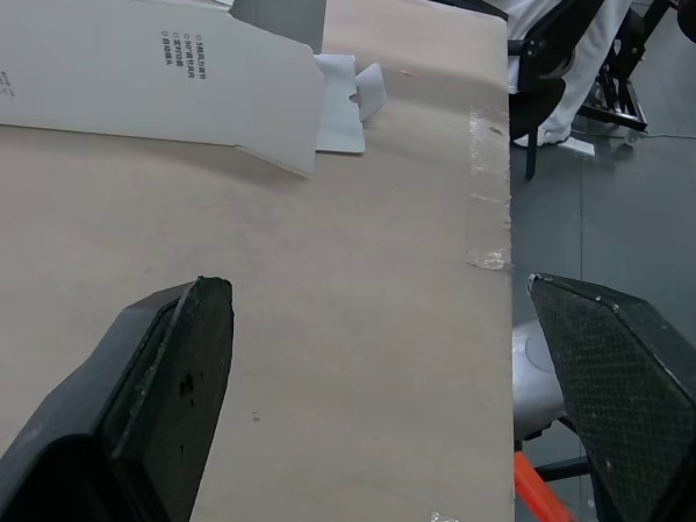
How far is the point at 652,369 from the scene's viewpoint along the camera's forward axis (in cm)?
6.3

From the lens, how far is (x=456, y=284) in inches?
9.33

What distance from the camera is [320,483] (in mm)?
158

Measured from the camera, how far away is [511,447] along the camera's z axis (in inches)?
7.05

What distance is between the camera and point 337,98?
1.148 feet

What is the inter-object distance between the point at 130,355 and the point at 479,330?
7.14 inches

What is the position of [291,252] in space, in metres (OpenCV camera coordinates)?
(-0.029, -0.004, 0.234)

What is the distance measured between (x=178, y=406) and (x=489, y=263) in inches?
8.39

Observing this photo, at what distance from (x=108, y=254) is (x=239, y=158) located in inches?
3.99

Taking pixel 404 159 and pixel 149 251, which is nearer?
pixel 149 251

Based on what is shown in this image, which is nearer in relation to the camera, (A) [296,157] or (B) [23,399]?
(B) [23,399]

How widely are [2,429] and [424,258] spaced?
0.629ft

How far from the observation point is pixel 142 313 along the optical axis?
0.073 meters

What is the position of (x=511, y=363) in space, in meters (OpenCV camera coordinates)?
(0.075, 0.047, 0.208)

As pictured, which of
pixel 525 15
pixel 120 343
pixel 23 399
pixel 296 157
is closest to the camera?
pixel 120 343

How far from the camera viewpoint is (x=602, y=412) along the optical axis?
0.247 feet

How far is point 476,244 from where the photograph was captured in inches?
10.27

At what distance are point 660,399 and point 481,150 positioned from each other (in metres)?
0.296

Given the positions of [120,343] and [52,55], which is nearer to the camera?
[120,343]

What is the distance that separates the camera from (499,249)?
262 millimetres

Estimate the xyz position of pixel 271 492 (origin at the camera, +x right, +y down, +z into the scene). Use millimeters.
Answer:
(-26, 78, 153)

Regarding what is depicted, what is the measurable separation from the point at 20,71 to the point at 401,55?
1.000 ft

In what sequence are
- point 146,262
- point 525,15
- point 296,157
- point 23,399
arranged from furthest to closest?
point 525,15
point 296,157
point 146,262
point 23,399
